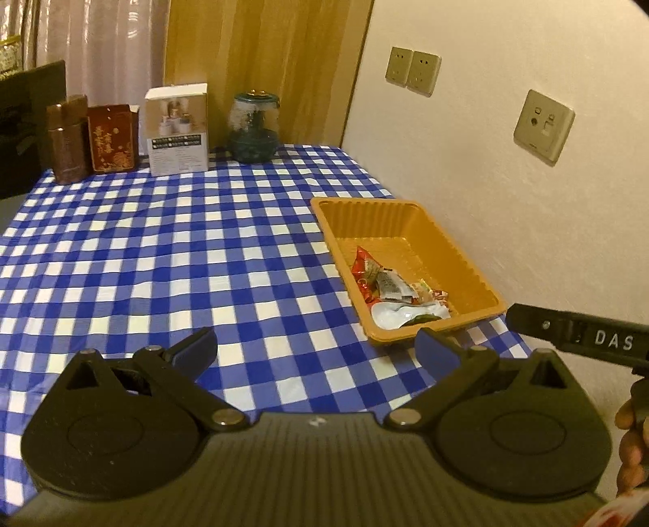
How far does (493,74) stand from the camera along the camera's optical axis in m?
0.366

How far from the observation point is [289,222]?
0.523 metres

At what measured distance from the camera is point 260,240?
0.473m

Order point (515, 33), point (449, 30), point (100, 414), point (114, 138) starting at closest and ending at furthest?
point (100, 414), point (515, 33), point (449, 30), point (114, 138)

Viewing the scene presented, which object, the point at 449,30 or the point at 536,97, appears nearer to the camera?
the point at 536,97

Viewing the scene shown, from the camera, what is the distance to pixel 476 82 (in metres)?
0.403

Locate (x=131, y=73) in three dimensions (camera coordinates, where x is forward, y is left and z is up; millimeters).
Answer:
(1088, 906, 901)

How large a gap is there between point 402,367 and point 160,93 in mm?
655

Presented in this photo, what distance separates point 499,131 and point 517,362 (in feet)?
1.469

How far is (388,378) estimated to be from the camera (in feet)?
1.033

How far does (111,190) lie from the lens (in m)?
0.520

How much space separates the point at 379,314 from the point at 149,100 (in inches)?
22.39

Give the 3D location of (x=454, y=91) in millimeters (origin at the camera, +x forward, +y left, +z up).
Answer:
(452, -254, 300)

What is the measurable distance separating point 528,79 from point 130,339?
2.107ft

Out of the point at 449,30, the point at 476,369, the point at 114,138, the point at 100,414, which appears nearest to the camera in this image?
the point at 100,414

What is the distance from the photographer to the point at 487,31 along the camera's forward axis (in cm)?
34.3

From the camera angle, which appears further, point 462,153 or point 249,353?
point 462,153

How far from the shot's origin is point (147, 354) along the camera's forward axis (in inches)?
3.30

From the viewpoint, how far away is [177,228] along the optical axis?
18.20 inches

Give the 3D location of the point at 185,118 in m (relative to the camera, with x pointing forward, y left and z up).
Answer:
(0.532, 0.263, 0.279)

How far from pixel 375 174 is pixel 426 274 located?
348 mm

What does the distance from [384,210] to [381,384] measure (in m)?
0.299

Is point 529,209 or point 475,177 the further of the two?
point 475,177
